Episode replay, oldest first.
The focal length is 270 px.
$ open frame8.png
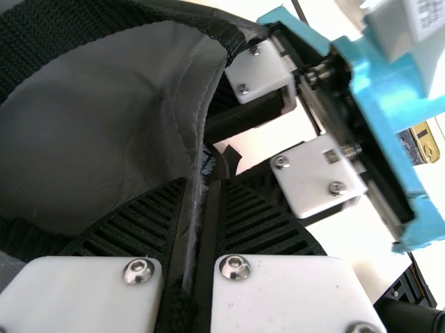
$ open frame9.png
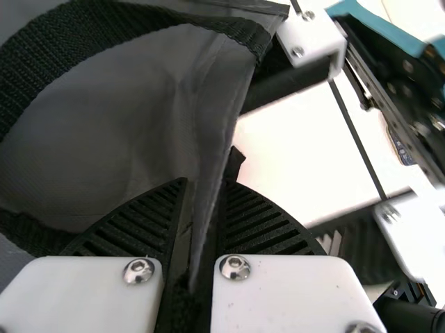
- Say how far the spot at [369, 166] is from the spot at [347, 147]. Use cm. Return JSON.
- {"result_cm": 6.3}
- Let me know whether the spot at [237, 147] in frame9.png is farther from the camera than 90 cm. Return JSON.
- {"result": false}
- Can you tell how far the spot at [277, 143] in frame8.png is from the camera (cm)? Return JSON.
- {"result_cm": 40.4}
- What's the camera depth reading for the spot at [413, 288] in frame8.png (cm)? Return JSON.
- {"result_cm": 48.1}
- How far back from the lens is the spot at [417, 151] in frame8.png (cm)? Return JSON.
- {"result_cm": 50.6}
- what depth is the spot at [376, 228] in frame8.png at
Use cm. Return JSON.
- {"result_cm": 46.3}
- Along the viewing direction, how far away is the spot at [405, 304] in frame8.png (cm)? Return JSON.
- {"result_cm": 41.5}
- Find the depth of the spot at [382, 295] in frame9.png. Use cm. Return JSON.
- {"result_cm": 44.2}
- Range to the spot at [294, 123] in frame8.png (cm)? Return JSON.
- {"result_cm": 42.9}
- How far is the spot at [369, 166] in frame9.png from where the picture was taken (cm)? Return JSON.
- {"result_cm": 49.5}
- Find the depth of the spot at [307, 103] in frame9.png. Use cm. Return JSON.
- {"result_cm": 45.3}
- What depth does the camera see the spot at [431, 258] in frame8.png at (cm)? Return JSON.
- {"result_cm": 52.5}
